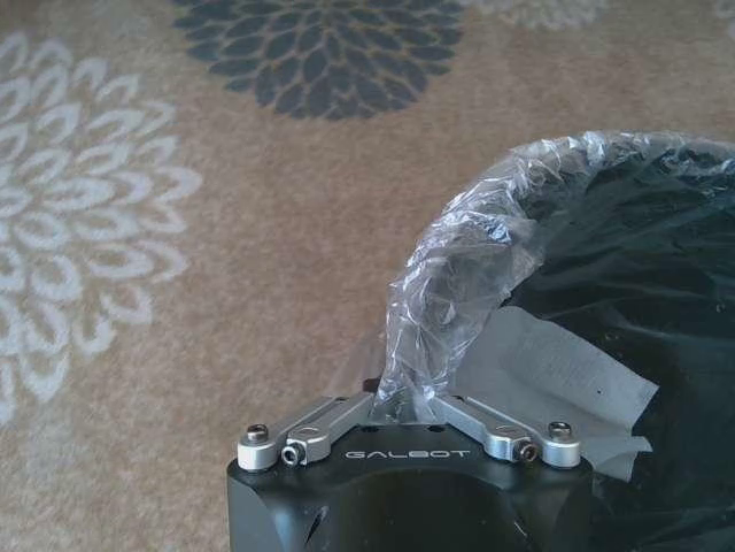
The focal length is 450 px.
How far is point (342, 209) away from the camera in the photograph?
1.619 ft

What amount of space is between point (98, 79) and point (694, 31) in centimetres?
82.0

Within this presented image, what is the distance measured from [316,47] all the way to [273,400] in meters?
0.43

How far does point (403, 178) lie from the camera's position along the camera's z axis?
51.6 cm

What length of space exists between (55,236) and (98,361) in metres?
0.14

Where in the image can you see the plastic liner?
(459, 277)

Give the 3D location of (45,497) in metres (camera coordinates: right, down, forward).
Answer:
(-0.265, 0.176, 0.368)

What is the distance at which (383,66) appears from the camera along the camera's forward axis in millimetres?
570

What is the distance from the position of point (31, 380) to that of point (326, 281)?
27.8 cm

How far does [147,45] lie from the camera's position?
53.4 cm

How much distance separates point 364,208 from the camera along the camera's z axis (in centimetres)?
49.7

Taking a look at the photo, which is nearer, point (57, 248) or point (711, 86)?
point (57, 248)

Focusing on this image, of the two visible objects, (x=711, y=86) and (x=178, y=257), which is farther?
(x=711, y=86)

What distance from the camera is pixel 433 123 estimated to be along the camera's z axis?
0.55 m

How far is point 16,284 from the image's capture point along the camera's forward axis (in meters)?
0.42

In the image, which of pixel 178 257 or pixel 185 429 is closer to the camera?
pixel 185 429

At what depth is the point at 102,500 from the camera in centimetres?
37.2

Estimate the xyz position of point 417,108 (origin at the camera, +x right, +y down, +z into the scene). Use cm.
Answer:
(5.9, -21.3, 55.3)
